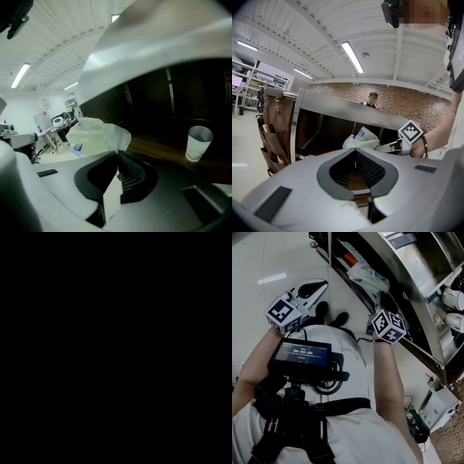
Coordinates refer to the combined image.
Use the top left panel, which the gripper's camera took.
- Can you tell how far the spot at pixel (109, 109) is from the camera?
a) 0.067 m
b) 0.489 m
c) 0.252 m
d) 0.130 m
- b
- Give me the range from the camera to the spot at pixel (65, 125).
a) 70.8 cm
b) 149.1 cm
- b
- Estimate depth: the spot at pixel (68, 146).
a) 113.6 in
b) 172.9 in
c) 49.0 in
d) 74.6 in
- d
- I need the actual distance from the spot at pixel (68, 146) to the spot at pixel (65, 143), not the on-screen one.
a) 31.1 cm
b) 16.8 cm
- a
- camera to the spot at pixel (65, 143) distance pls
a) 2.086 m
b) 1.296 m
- a
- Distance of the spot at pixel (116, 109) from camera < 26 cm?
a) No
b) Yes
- a
